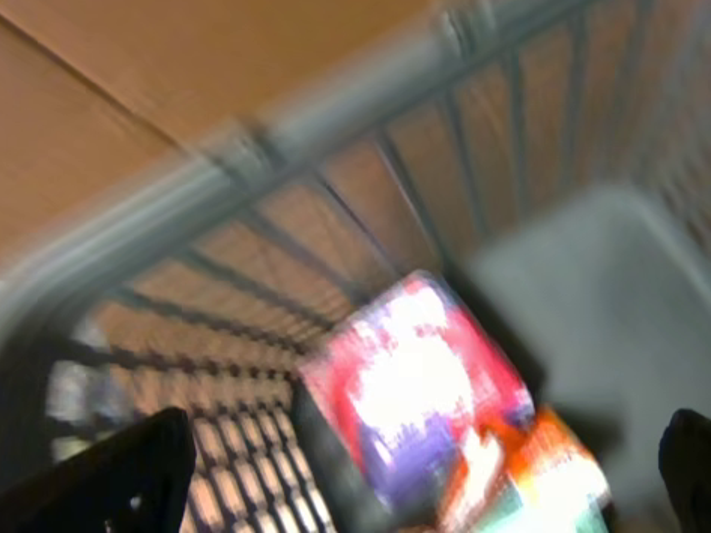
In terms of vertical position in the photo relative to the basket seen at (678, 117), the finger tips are further down.
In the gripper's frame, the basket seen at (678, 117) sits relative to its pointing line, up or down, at 18 millimetres up.
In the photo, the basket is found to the right of the gripper.
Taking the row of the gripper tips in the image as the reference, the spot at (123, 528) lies below it.
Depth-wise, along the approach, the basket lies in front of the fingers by 260 millimetres.
